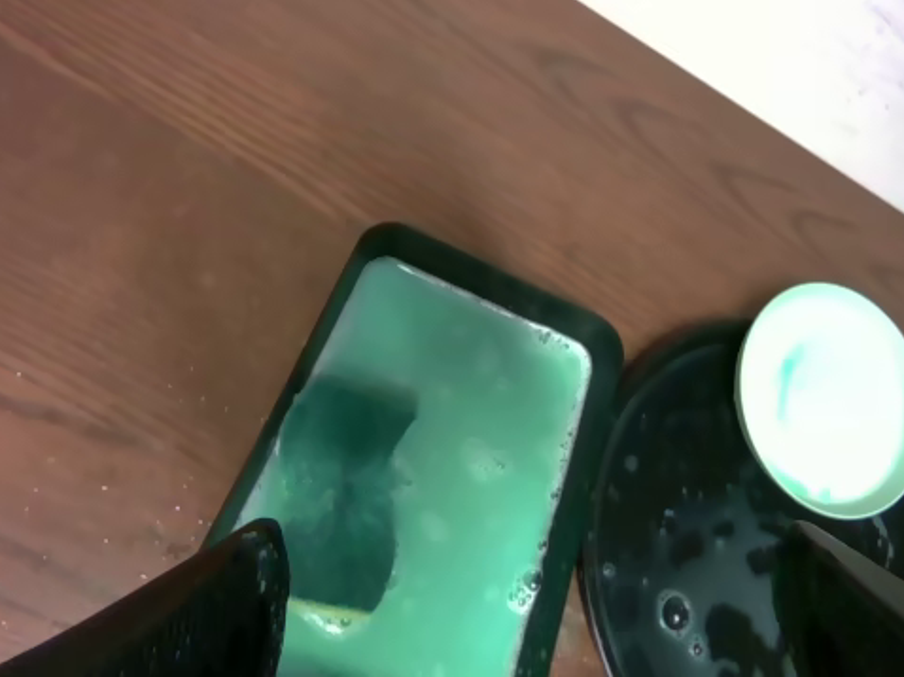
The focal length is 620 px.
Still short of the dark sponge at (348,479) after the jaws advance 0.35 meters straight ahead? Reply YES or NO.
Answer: NO
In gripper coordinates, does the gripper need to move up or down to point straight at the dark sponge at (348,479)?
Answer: Down
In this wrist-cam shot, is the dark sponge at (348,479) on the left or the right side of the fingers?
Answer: Left
